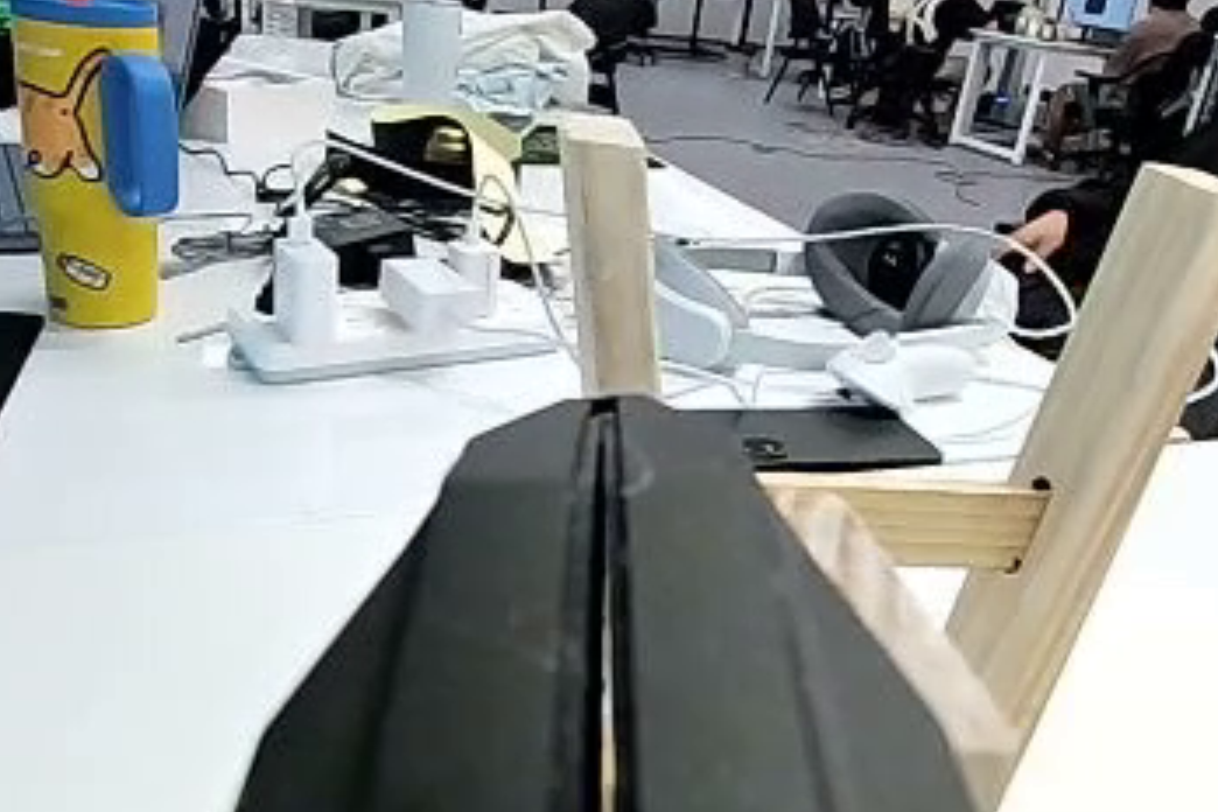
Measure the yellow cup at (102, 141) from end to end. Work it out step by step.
Physical size ~ 20.4 cm
Opposite edges: (85, 5), (125, 325)
Apparent size = sqrt((125 - 85)**2 + (325 - 5)**2) = 322 px
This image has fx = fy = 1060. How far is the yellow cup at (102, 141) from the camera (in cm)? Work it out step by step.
Distance from the camera = focal length * physical size / apparent size = 1060 * 20.4 / 322 = 67.2 cm
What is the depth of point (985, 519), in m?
0.253
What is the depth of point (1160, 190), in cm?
24.9
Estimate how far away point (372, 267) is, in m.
0.832
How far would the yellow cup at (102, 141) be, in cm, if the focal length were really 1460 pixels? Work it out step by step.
Distance from the camera = focal length * physical size / apparent size = 1460 * 20.4 / 322 = 92.5 cm
